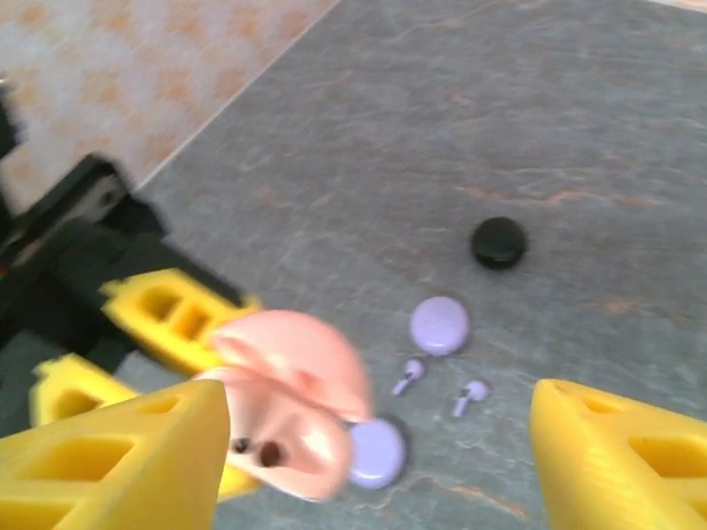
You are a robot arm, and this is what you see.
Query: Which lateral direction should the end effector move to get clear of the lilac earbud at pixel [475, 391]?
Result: left
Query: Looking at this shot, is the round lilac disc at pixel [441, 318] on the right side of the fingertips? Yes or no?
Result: yes
